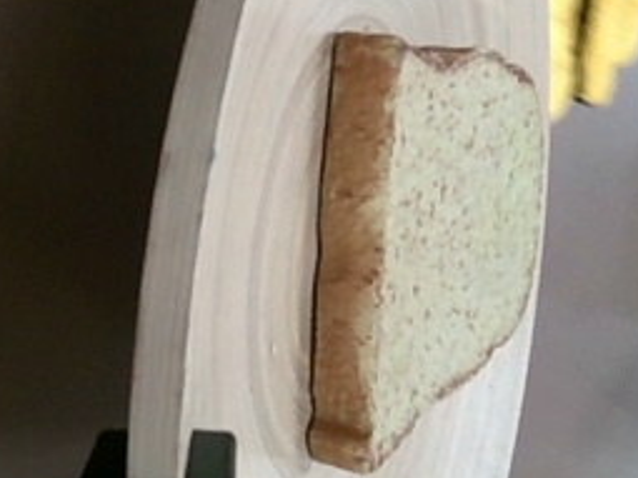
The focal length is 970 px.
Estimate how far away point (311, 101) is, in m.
0.24
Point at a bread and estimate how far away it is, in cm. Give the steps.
Location: (431, 191)
Opposite edges: (415, 418), (443, 48)
Span in pixels = √((443 − 415)² + (418 − 48)²) = 371 px
Real span ≈ 10.5 cm
Depth = focal length × real span / span in pixels = 970 × 10.5 / 371 = 27.5 cm
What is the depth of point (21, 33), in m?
0.23
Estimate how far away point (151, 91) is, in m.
0.27
